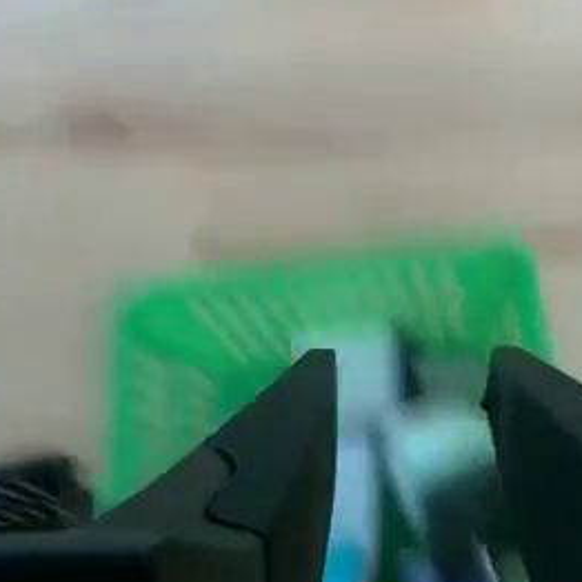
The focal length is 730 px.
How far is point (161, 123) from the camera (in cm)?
27.7
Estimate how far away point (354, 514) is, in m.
0.197
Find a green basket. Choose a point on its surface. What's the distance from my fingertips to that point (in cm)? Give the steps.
Where the fingertips would meet: pixel (429, 386), depth ≈ 10.9 cm
Green basket: pixel (201, 349), depth ≈ 22.0 cm
Ahead = object depth - fingertip depth = 22.0 - 10.9 = 11.1 cm
Right of the fingertips ≈ -5.8 cm
Down from the fingertips ≈ 0.8 cm
Distance = sqrt(ahead^2 + right^2 + down^2) = sqrt(11.1^2 + (-5.8)^2 + 0.8^2) = 12.5 cm
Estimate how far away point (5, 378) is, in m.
0.255
